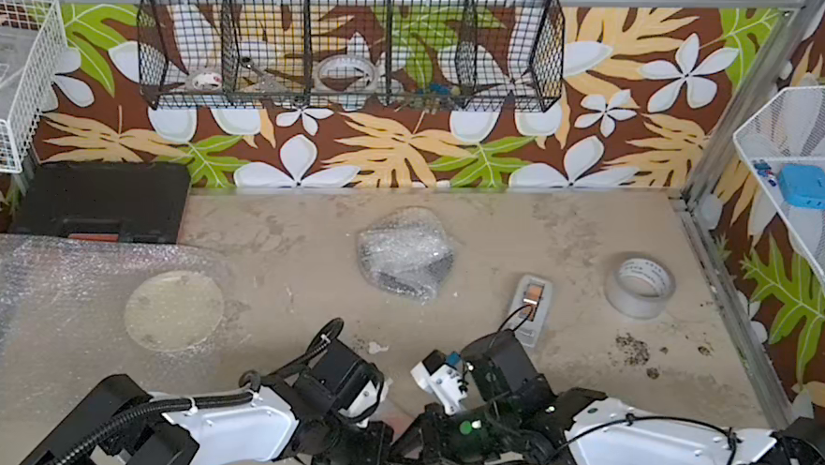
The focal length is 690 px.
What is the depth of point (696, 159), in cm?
121.8
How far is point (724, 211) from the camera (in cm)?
119.9
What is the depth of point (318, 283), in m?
1.10
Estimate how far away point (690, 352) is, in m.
1.03
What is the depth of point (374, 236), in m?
1.12
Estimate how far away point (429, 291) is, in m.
1.07
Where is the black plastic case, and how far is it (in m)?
(122, 201), 1.210 m
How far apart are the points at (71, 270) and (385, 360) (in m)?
0.51
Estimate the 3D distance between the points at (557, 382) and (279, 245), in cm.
49.2
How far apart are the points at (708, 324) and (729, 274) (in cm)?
17.7
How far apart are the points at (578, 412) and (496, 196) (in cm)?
65.2
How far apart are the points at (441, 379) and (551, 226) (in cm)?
47.4
